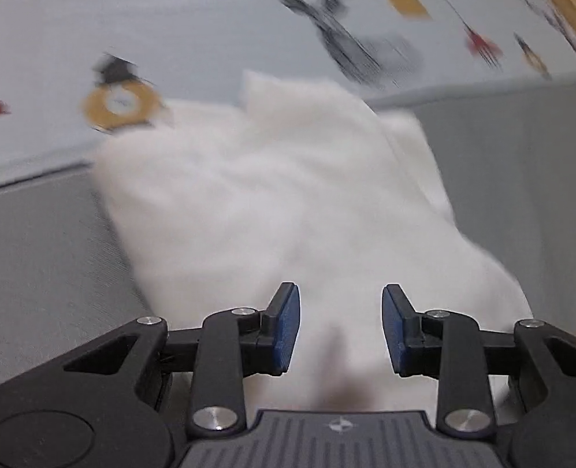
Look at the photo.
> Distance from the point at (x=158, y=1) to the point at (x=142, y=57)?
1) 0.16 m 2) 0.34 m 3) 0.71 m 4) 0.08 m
4) 0.08 m
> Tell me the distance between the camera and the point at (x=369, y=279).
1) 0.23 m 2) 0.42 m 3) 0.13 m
1) 0.23 m
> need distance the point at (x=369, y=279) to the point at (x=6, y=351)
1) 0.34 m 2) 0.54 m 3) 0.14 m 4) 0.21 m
4) 0.21 m
